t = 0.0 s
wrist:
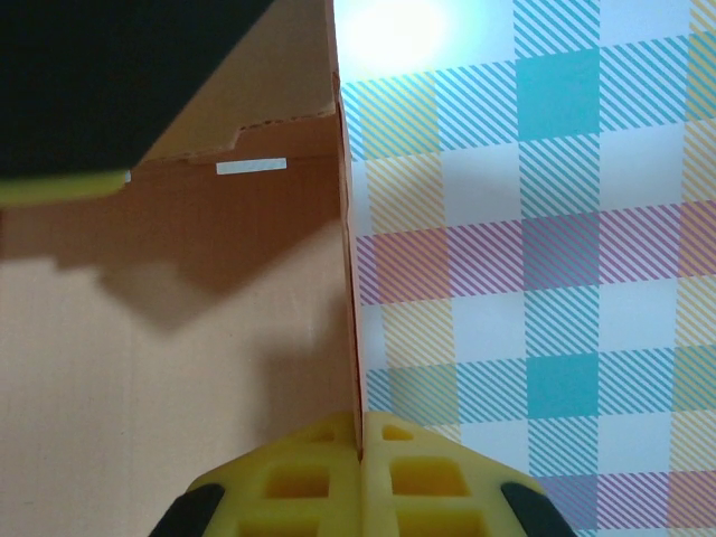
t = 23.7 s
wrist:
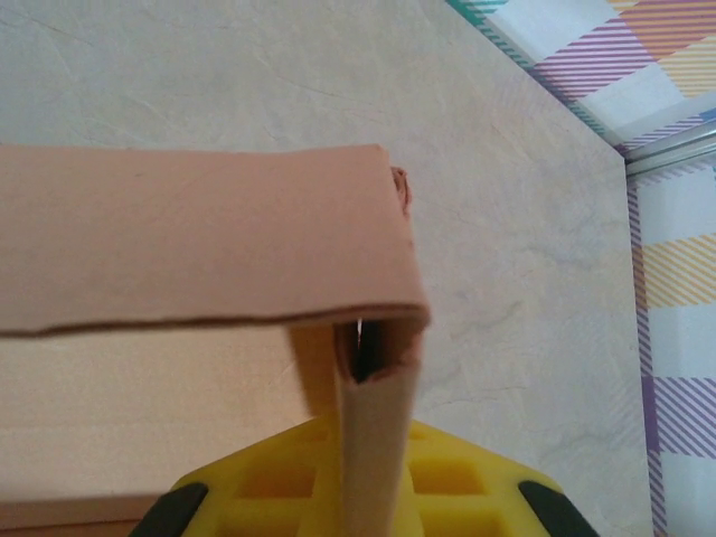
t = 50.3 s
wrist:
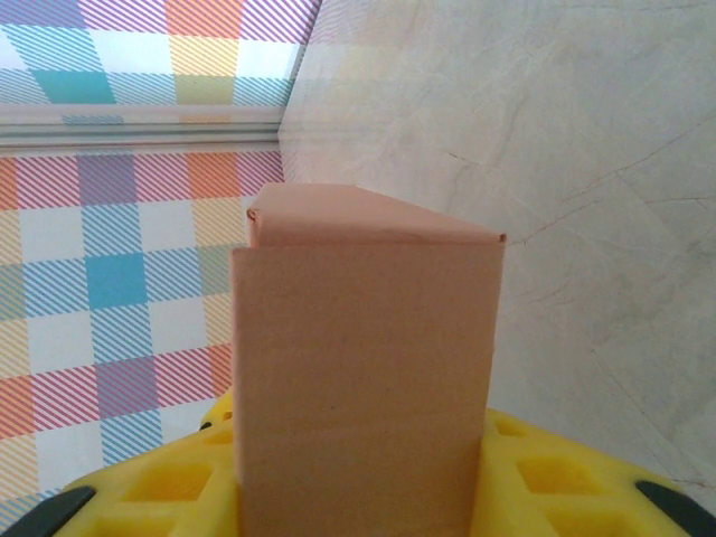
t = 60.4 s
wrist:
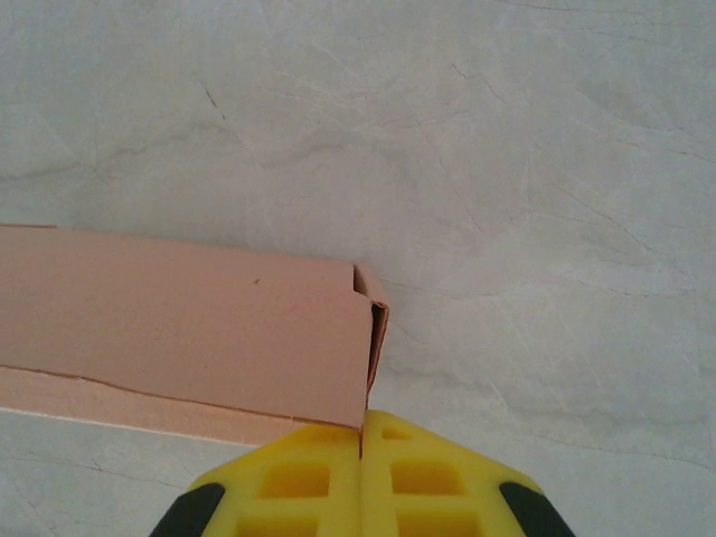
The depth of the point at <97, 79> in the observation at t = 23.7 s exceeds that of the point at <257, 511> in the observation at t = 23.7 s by 0.138 metres.
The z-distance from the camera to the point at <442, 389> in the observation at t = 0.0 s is 0.572 metres.
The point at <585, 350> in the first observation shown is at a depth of 0.547 metres.
